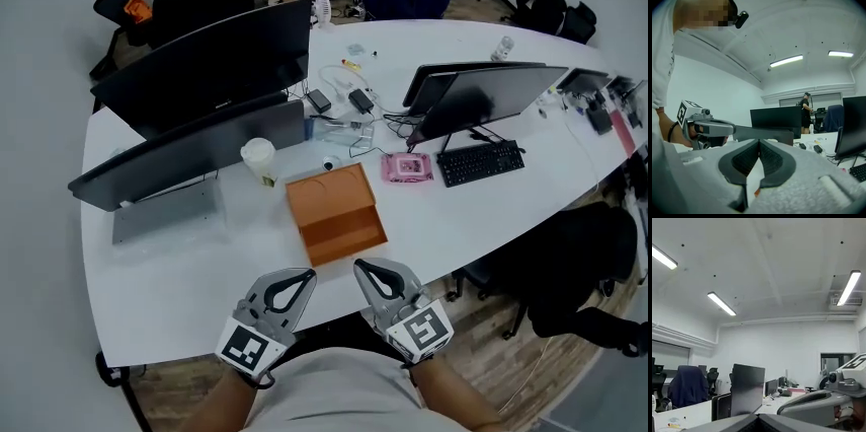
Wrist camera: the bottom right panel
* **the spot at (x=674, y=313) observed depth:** 322.2 cm
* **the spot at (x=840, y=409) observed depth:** 11.7 cm
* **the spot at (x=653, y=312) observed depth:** 263.5 cm
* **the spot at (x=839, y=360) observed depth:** 336.7 cm
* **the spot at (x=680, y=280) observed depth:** 298.9 cm
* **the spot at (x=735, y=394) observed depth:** 53.6 cm
